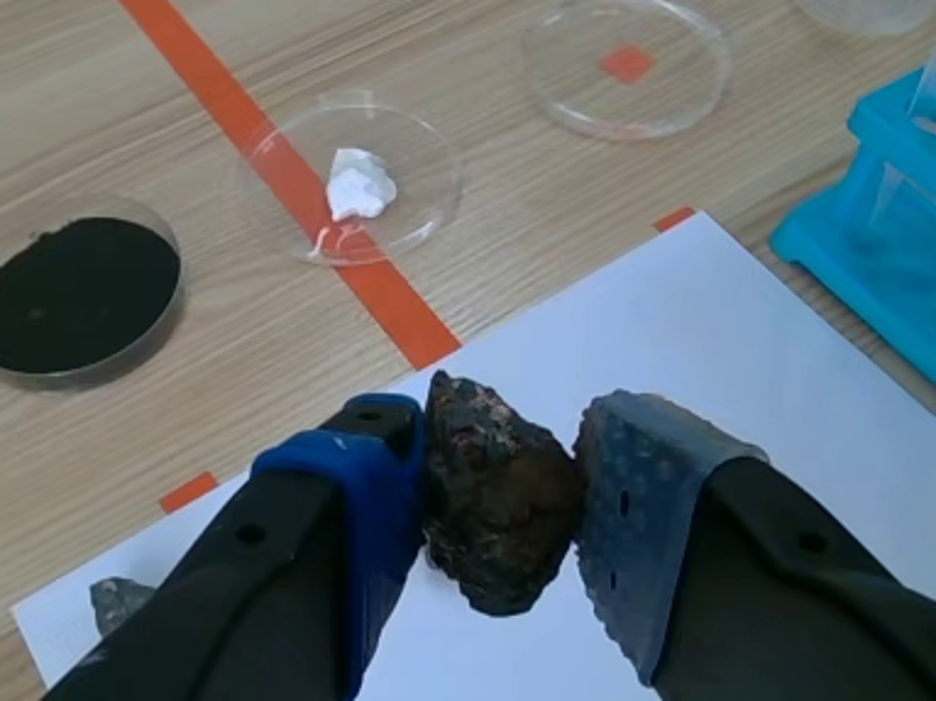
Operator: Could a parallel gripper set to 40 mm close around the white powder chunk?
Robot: Yes.
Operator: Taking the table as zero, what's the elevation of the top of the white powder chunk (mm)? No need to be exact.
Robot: Approximately 17 mm.
